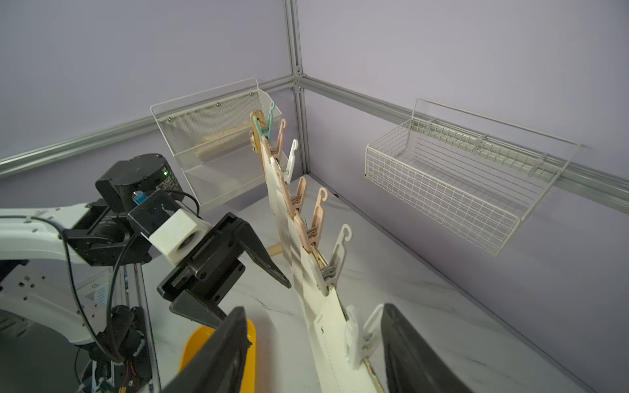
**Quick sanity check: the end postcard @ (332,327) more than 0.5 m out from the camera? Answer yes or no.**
no

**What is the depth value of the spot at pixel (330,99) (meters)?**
0.743 m from the camera.

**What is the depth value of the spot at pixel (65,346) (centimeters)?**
Estimated at 58.1 cm.

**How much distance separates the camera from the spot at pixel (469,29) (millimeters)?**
I'd say 377 mm.

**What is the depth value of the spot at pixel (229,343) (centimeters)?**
7.8 cm or so.

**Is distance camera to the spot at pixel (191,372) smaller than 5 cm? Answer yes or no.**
no

